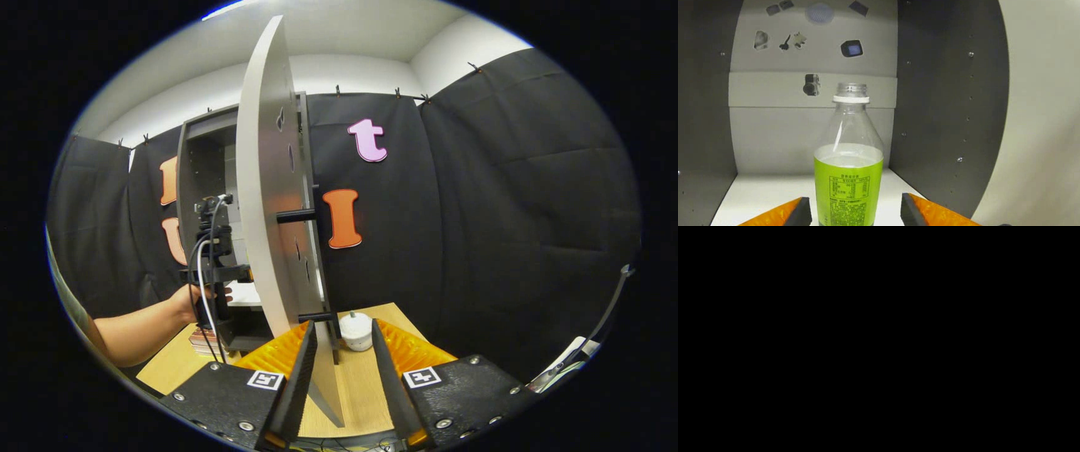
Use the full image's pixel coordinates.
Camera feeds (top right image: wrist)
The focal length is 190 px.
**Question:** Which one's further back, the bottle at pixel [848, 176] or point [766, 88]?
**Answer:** point [766, 88]

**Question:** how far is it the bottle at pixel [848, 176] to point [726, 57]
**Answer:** 12.7 inches

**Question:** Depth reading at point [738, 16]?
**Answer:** 10.2 inches

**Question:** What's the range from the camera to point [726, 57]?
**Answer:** 9.8 inches

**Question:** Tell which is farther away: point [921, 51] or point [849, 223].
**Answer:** point [921, 51]

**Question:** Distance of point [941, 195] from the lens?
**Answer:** 10.6 inches

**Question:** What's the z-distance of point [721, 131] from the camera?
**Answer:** 9.6 inches

